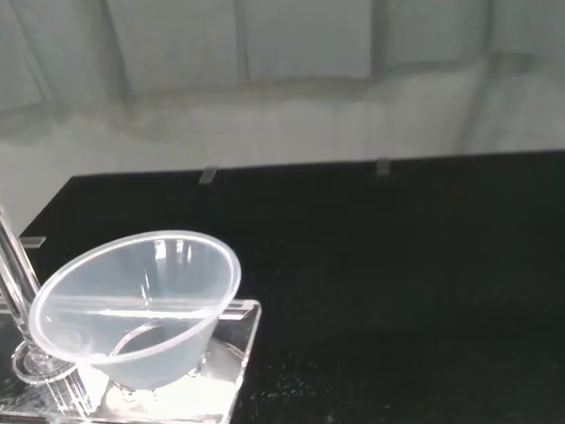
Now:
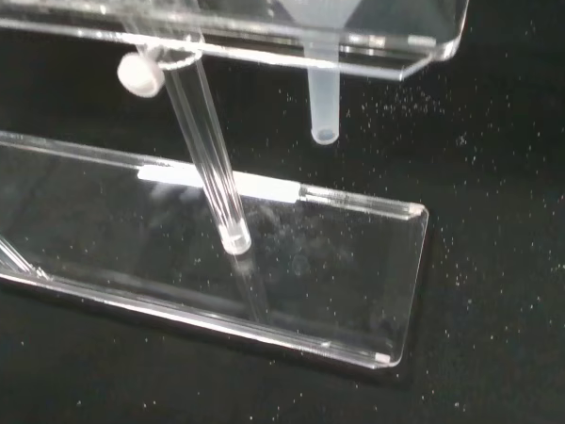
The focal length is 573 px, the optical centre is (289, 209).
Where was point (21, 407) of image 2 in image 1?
out of view
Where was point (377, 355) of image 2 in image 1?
out of view
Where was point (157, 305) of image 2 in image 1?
out of view
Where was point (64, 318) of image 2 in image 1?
out of view
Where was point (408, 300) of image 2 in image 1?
out of view
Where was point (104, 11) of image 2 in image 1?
[24, 414]
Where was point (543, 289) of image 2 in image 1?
out of view
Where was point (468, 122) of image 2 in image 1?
[333, 403]
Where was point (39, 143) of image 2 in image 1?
out of view
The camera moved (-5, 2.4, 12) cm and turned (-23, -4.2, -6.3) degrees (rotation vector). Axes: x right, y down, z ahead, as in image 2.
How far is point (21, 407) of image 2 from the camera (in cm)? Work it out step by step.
Match in image 1: out of view, so can't triangulate
Depth by eye ≈ 28.4 cm
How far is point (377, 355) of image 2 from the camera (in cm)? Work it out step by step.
Match in image 1: out of view, so can't triangulate
Depth by eye ≈ 28.3 cm
